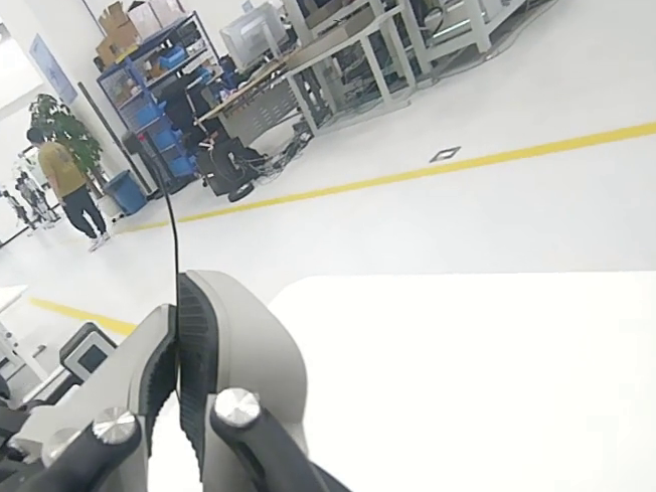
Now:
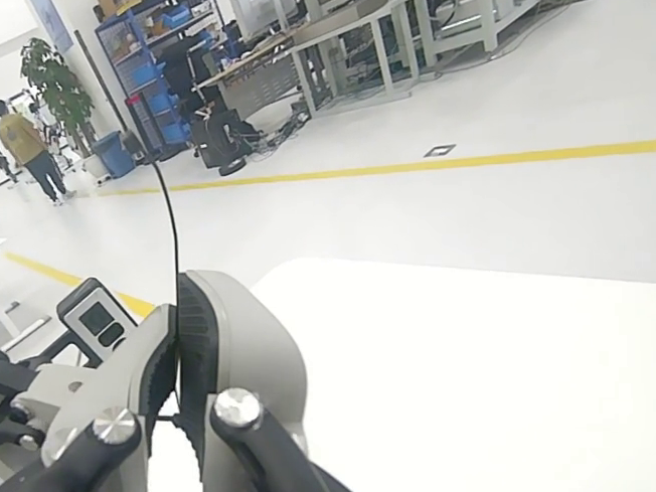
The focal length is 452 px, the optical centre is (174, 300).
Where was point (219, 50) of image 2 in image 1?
[217, 83]
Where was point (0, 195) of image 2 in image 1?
[21, 243]
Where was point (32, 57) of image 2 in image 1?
[40, 112]
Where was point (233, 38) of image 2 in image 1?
[229, 71]
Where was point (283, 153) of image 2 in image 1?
[289, 173]
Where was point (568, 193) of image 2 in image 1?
[582, 182]
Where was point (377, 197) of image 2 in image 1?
[387, 206]
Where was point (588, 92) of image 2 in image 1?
[589, 79]
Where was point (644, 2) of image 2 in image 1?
out of view
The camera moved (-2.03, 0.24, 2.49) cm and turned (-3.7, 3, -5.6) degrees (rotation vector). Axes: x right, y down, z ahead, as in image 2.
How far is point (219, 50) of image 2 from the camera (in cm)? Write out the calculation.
In image 1: (217, 83)
Lens distortion: small
Corrected for the turn = (217, 83) rotated by (3.7, -3, 5.6) degrees = (217, 51)
Disparity in x = 217 - 219 = -2 px, too small to triangulate
Depth ≈ 417.2 cm
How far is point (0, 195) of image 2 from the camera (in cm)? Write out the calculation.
In image 1: (21, 243)
Lens distortion: small
Corrected for the turn = (21, 243) rotated by (3.7, -3, 5.6) degrees = (0, 195)
Disparity in x = 0 - 0 = 0 px, too small to triangulate
Depth ≈ 630.3 cm
